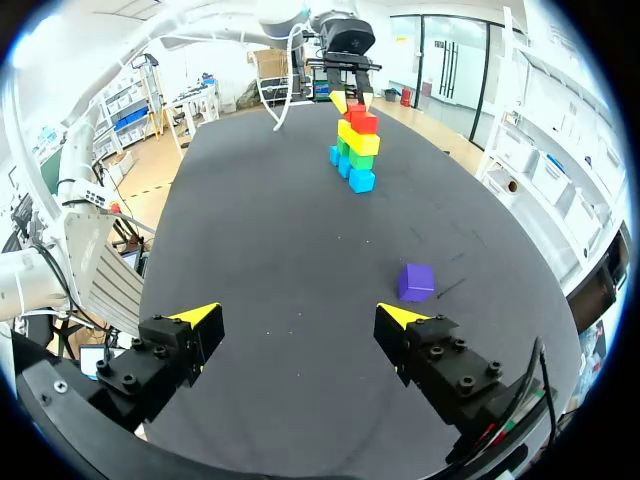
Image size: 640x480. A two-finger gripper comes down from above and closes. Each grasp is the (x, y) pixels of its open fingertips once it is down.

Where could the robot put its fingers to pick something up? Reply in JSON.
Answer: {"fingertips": [[409, 319], [422, 263]]}

